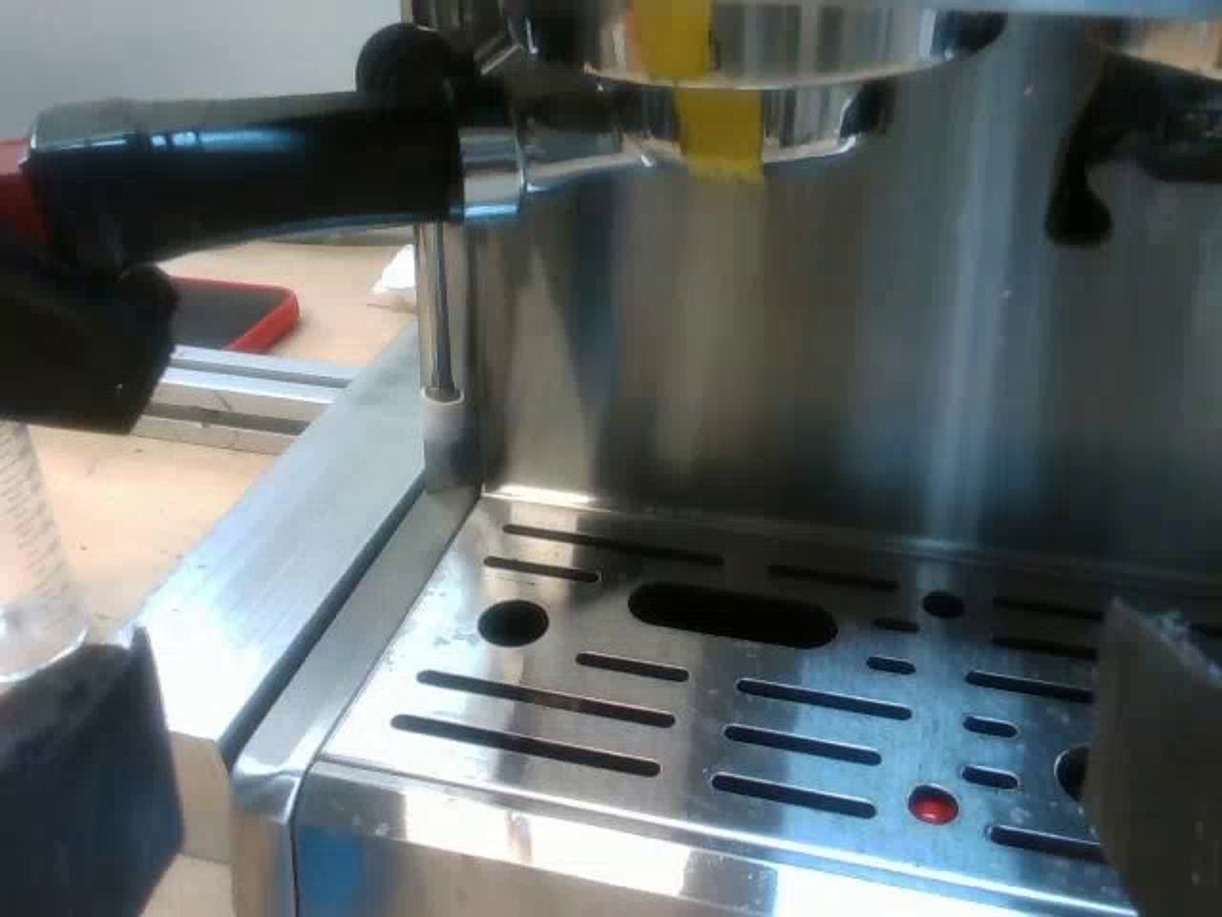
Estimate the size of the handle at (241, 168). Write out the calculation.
Actual size ≈ 7.1 cm
Endpoints: (35, 195), (457, 140)
Size in the image = √((457 - 35)² + (195 - 140)²) = 426 px
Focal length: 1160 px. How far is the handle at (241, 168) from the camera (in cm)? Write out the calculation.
Depth = focal length × actual size / size in the image = 1160 × 7.1 / 426 = 19.3 cm
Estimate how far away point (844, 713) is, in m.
0.281
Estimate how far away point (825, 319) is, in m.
0.306
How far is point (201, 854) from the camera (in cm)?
31.5
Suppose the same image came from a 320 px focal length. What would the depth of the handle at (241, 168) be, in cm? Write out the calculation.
Depth = focal length × actual size / size in the image = 320 × 7.1 / 426 = 5.3 cm
